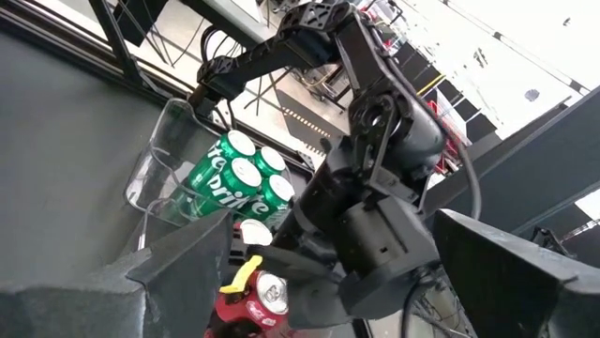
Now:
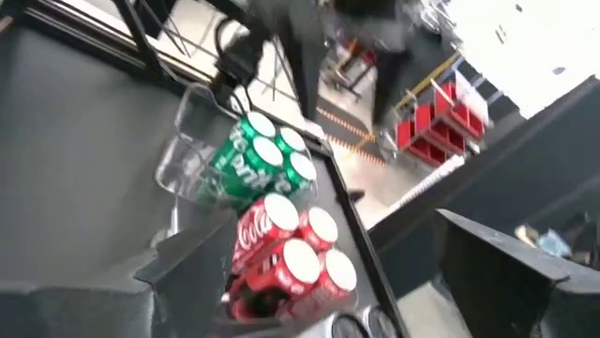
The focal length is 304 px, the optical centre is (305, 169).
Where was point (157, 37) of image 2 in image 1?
[139, 45]
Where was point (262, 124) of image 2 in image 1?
[242, 144]
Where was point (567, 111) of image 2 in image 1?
[539, 138]
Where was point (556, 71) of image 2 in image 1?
[530, 97]
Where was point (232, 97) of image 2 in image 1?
[213, 111]
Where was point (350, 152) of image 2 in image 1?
hidden
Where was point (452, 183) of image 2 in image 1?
[431, 201]
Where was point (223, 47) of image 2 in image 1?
[209, 59]
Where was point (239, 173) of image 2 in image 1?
[215, 193]
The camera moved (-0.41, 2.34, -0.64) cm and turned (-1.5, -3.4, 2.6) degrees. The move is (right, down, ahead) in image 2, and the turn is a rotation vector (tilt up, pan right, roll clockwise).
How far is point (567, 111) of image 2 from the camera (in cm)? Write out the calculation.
In image 1: (539, 138)
Lens distortion: small
With the camera's turn undone = (539, 138) rotated by (1.5, 3.4, -2.6) degrees = (568, 117)
Disparity in y = 117 − 111 = 6 px, too small to triangulate
Estimated depth ≈ 121.2 cm
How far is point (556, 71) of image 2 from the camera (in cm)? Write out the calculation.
In image 1: (530, 97)
Lens distortion: small
With the camera's turn undone = (530, 97) rotated by (1.5, 3.4, -2.6) degrees = (557, 74)
Disparity in y = 74 − 71 = 3 px, too small to triangulate
Estimated depth ≈ 359.3 cm
